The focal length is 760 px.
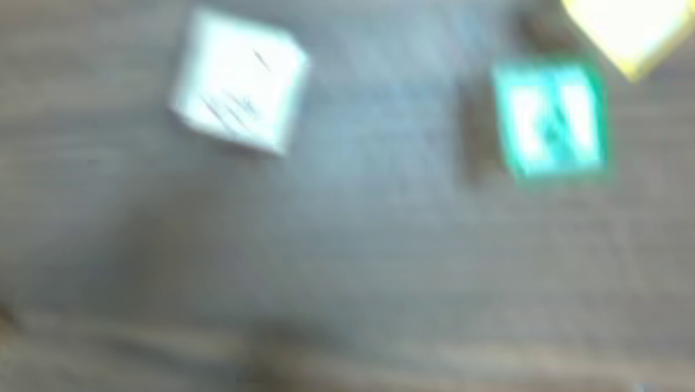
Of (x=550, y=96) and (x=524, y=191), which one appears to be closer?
(x=550, y=96)

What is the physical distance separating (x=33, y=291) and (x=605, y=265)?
19.0 cm

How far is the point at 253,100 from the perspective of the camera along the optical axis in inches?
8.51

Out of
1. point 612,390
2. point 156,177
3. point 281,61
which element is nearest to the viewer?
point 281,61

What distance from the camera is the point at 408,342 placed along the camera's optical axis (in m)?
0.254

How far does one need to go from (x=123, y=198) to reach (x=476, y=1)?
132mm

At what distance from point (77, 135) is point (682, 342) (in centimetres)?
21.2

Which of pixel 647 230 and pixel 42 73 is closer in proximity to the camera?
pixel 42 73

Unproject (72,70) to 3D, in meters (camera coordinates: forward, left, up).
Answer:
(0.237, 0.090, 0.041)

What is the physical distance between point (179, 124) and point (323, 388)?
0.099 meters

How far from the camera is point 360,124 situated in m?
0.250

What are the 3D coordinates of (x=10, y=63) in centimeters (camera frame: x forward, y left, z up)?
(23.5, 11.0, 4.3)

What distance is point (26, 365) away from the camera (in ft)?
0.777

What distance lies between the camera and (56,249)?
0.780 ft

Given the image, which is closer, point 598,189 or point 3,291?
point 3,291

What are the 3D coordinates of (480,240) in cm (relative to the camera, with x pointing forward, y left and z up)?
(25.7, -4.3, -1.5)

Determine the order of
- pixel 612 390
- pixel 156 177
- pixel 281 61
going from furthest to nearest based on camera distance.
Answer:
pixel 612 390
pixel 156 177
pixel 281 61

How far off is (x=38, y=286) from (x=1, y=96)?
0.064 meters

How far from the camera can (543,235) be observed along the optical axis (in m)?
0.259

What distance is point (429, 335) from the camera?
255 mm

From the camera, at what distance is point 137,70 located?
240mm

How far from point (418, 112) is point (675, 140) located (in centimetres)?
8.5

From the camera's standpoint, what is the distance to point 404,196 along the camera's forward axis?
253mm
